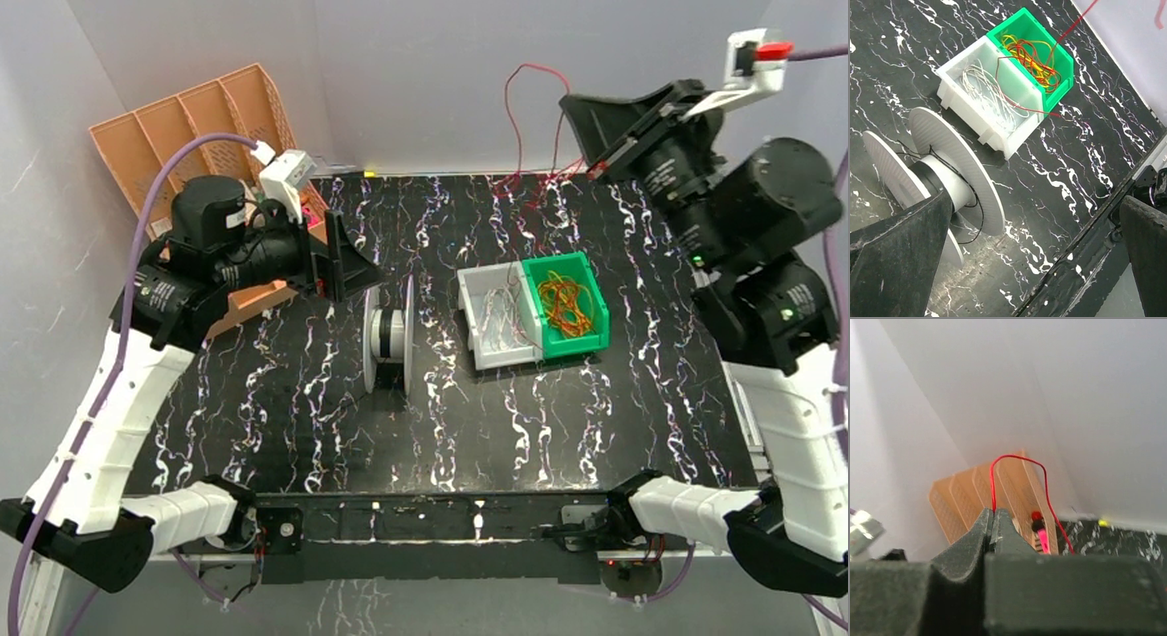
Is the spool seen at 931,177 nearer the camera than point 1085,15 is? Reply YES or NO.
YES
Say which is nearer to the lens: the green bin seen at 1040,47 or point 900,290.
point 900,290
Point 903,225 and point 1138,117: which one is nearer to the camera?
point 903,225
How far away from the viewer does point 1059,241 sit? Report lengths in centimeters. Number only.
54
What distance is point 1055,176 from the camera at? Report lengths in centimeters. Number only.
57
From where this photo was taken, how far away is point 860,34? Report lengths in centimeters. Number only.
50
